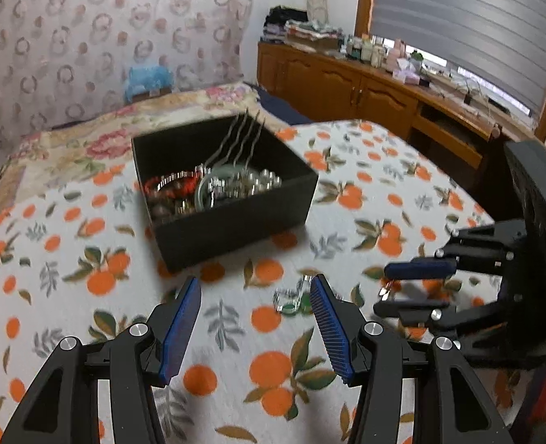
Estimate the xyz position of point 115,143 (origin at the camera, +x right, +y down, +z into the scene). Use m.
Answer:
(-0.642, -0.324, 0.849)

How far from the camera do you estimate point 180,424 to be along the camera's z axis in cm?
10.6

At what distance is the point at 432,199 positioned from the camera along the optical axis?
29.0cm

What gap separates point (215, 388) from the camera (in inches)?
4.99

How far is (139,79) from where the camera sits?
1.492 metres

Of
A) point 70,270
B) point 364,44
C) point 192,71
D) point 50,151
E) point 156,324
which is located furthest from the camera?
point 192,71

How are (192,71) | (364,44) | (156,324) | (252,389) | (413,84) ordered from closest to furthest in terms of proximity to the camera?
(156,324) → (252,389) → (413,84) → (364,44) → (192,71)

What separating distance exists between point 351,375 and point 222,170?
0.197 meters

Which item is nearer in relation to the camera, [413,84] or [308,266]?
[308,266]

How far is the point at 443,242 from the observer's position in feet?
0.773

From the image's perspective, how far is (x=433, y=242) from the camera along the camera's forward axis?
23.5 cm

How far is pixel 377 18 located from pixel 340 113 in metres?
0.930

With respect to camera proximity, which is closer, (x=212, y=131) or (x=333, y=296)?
(x=333, y=296)

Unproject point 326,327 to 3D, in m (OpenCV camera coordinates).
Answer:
(0.022, 0.043, 0.094)

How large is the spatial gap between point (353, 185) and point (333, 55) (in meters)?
1.612

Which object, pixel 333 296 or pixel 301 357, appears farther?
pixel 301 357

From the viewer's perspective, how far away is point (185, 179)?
0.714 feet

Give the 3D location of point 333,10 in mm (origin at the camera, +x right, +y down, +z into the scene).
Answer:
(535, -1740, 1491)

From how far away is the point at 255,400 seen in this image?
125 millimetres

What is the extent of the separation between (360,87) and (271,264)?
1.457m

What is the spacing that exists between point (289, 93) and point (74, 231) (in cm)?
196.2

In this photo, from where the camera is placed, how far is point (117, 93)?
4.876 feet

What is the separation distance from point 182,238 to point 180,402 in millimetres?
108
